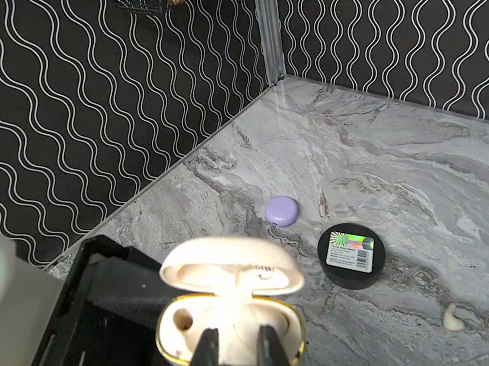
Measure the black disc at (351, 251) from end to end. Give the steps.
Actual span ~ 8.3 cm
Edges: (338, 285), (362, 226)
Span in the image = sqrt((362 - 338)**2 + (285 - 226)**2) = 64 px
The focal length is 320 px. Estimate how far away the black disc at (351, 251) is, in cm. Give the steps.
Distance = focal length * actual span / span in the image = 320 * 8.3 / 64 = 41.5 cm
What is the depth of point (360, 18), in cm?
65.7
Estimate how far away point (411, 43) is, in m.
0.61
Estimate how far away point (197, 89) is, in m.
0.72
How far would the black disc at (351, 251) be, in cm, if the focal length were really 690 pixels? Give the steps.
Distance = focal length * actual span / span in the image = 690 * 8.3 / 64 = 89.5 cm
